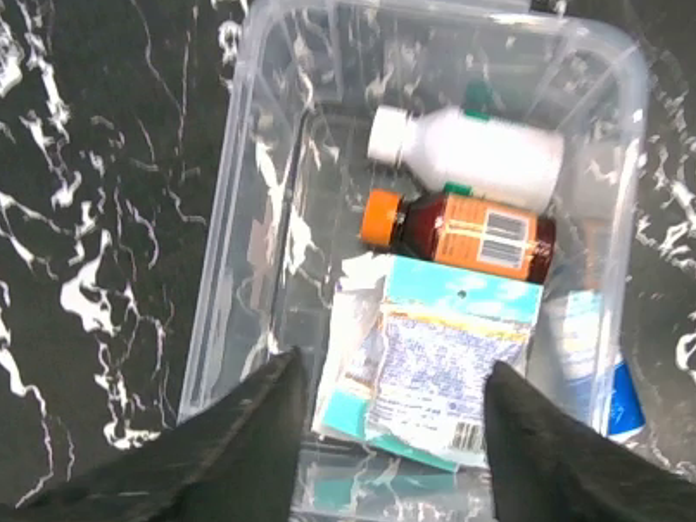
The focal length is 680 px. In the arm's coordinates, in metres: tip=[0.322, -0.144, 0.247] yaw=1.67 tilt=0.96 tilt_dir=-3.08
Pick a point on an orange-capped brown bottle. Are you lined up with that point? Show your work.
Orange-capped brown bottle: pixel (448, 229)
Going straight down, the gripper lands at: (377, 356)
Error right in the picture ≈ 0.035 m
Error up in the picture ≈ 0.065 m
Picture right, in the arm's axes = (cos(yaw), sin(yaw)) = (cos(1.67), sin(1.67)) = (-0.099, 0.995)
Picture up, in the arm's axes = (-sin(yaw), cos(yaw)) = (-0.995, -0.099)
Move = error right * picture right + error up * picture up = 0.035 * (-0.099, 0.995) + 0.065 * (-0.995, -0.099) = (-0.068, 0.028) m
New position = tip + move = (0.322, -0.144) + (-0.068, 0.028) = (0.254, -0.116) m
Length of the move = sqrt((-0.068)^2 + 0.028^2) = 0.074 m
Lined up (within 0.02 m)? 0.074 >= 0.02, so no
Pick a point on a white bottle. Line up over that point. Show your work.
White bottle: pixel (508, 161)
Going straight down, the gripper lands at: (377, 356)
Error right in the picture ≈ 0.066 m
Error up in the picture ≈ 0.100 m
Picture right, in the arm's axes = (cos(yaw), sin(yaw)) = (cos(1.67), sin(1.67)) = (-0.099, 0.995)
Picture up, in the arm's axes = (-sin(yaw), cos(yaw)) = (-0.995, -0.099)
Move = error right * picture right + error up * picture up = 0.066 * (-0.099, 0.995) + 0.100 * (-0.995, -0.099) = (-0.106, 0.056) m
New position = tip + move = (0.322, -0.144) + (-0.106, 0.056) = (0.216, -0.088) m
Length of the move = sqrt((-0.106)^2 + 0.056^2) = 0.120 m
Lined up before the move (within 0.02 m)? 0.120 >= 0.02, so no
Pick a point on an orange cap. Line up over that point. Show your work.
Orange cap: pixel (382, 208)
Going straight down, the gripper lands at: (377, 356)
Error right in the picture ≈ 0.002 m
Error up in the picture ≈ 0.077 m
Picture right, in the arm's axes = (cos(yaw), sin(yaw)) = (cos(1.67), sin(1.67)) = (-0.099, 0.995)
Picture up, in the arm's axes = (-sin(yaw), cos(yaw)) = (-0.995, -0.099)
Move = error right * picture right + error up * picture up = 0.002 * (-0.099, 0.995) + 0.077 * (-0.995, -0.099) = (-0.077, -0.006) m
New position = tip + move = (0.322, -0.144) + (-0.077, -0.006) = (0.245, -0.150) m
Length of the move = sqrt((-0.077)^2 + (-0.006)^2) = 0.077 m
Lined up before the move (within 0.02 m)? 0.077 >= 0.02, so no
